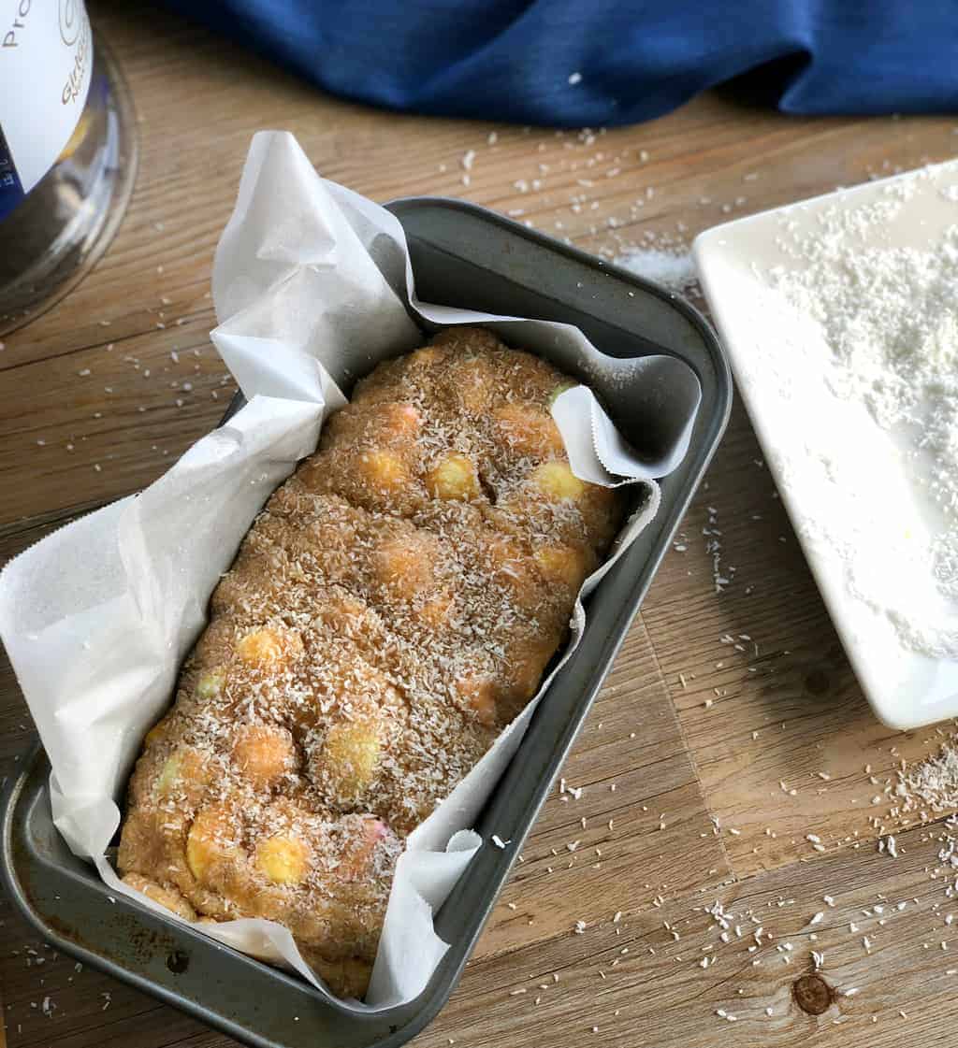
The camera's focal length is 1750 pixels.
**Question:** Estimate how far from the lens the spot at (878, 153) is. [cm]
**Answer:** approx. 63.2 centimeters

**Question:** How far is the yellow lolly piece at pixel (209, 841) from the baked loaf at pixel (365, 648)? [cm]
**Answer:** approx. 6.8 centimeters

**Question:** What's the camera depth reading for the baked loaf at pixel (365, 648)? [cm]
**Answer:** approx. 49.4 centimeters

